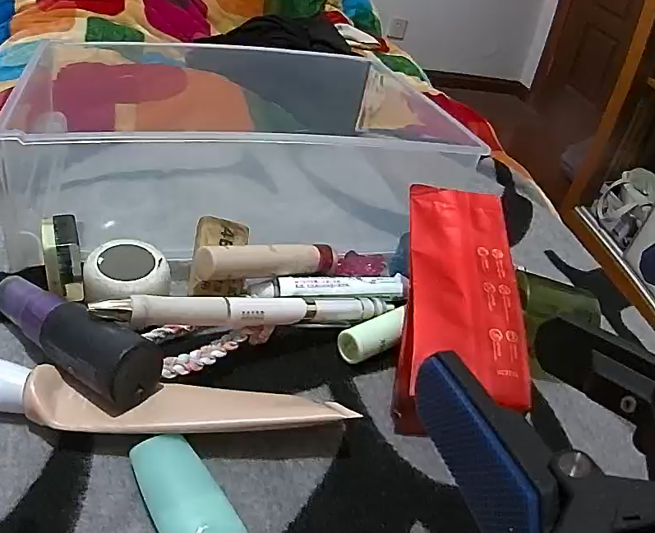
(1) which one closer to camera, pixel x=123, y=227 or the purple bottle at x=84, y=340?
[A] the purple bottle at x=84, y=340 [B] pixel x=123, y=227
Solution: [A] the purple bottle at x=84, y=340
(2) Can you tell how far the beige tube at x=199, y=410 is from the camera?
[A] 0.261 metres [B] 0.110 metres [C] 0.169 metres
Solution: [C] 0.169 metres
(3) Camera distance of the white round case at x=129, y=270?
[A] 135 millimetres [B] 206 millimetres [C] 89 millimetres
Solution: [B] 206 millimetres
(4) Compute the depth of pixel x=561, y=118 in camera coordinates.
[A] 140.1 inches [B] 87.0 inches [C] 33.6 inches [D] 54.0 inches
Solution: [B] 87.0 inches
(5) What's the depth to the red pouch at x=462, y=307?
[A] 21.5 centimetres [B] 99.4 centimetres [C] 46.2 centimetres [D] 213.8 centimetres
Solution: [A] 21.5 centimetres
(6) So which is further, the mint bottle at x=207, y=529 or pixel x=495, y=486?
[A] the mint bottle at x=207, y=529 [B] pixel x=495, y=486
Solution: [A] the mint bottle at x=207, y=529
